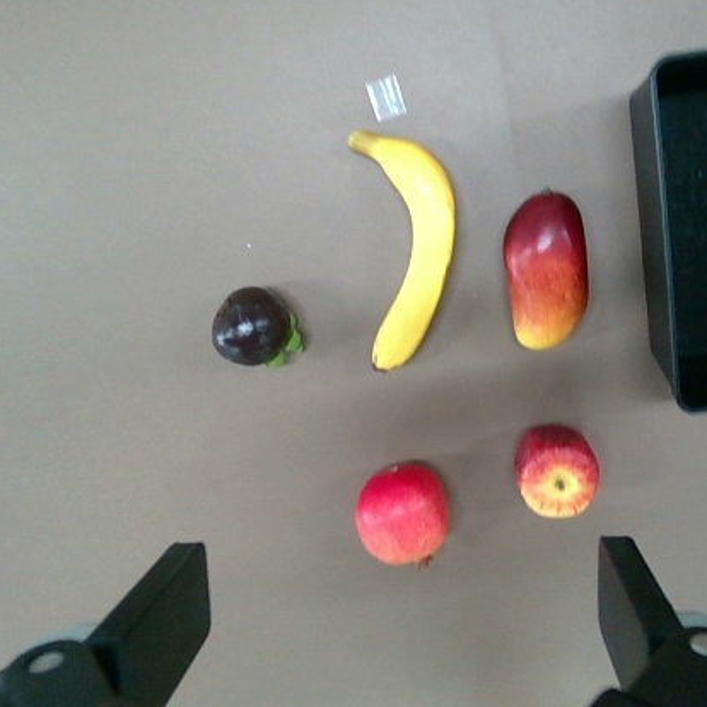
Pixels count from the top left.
Input: From where the fingers are now, what move reaches the small white tag? Give all three directions.
Output: 4.1 centimetres to the left / 19.6 centimetres up / 37.0 centimetres forward
Input: Quick sanity check: is the banana closer than 20 centimetres to the end effector tips?
Output: nope
Input: How much further along its pointing direction must the tool tip go to reach the level of the apple at pixel [555, 460]?
Output: 33.7 centimetres
Input: What is the separation between the fingertips and the small dark purple fruit?
Output: 37.1 centimetres
Input: Does the end effector need a leftward or rightward shift to align with the apple at pixel [555, 460]?
Output: right
